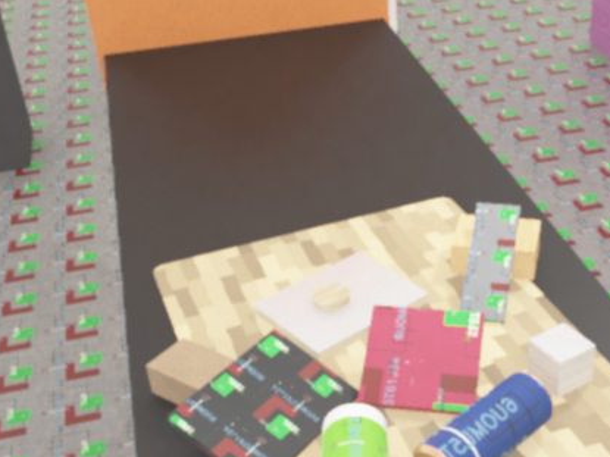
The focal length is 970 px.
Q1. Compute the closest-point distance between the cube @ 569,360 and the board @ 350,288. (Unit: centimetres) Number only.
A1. 15.6

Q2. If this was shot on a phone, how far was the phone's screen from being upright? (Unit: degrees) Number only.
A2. 31

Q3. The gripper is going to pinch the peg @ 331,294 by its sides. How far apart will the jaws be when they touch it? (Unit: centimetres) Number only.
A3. 4.2

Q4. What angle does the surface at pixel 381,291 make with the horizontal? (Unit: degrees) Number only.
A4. 0

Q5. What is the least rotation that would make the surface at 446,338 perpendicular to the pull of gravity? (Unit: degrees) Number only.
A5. 28

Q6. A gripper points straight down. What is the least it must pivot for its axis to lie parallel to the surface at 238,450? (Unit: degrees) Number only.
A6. 70

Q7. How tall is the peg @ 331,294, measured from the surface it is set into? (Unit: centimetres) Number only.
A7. 0.6

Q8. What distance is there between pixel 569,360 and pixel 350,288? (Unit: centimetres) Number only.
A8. 27.4

